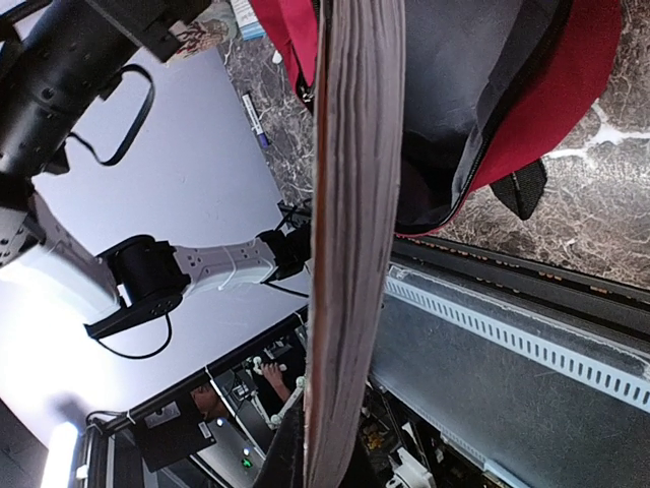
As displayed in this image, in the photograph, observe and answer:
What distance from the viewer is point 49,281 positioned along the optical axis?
23.4cm

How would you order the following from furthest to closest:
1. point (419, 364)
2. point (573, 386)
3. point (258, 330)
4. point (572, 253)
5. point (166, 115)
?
point (258, 330) > point (166, 115) > point (419, 364) > point (573, 386) > point (572, 253)

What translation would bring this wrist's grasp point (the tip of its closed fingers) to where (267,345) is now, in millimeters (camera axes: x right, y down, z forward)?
(-126, 211, 791)

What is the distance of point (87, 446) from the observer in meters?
0.618

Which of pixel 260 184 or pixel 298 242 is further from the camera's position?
pixel 260 184

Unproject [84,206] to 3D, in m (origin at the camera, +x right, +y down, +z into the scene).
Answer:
(-0.509, -0.084, 0.649)

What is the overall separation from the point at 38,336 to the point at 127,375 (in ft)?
0.816

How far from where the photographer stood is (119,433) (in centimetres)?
79.5

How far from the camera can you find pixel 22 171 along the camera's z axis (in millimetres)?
147

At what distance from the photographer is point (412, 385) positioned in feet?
2.162

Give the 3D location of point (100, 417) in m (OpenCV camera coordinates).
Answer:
(-0.570, 0.456, 0.721)

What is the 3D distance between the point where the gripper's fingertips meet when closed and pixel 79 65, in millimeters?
179

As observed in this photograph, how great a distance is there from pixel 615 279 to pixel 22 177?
407 millimetres

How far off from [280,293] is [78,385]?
592mm

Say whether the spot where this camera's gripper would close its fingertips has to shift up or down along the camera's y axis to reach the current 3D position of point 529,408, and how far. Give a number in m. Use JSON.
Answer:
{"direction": "down", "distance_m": 0.152}

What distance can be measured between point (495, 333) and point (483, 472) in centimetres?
37.8

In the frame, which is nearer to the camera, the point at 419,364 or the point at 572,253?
the point at 572,253

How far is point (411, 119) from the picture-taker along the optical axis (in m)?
0.310

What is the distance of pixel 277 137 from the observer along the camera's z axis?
2.084 feet

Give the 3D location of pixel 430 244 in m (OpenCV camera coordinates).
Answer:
(0.136, 0.000, 0.400)

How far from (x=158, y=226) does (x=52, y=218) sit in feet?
1.739

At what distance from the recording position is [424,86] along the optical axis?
273 mm

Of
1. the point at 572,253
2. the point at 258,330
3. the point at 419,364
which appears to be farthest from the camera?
the point at 258,330

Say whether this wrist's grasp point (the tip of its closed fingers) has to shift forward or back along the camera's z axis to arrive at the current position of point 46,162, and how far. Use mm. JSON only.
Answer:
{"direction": "forward", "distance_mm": 61}

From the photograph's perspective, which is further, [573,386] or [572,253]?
[573,386]

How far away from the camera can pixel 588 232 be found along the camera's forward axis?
20.3 centimetres

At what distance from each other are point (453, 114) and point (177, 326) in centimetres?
75.4
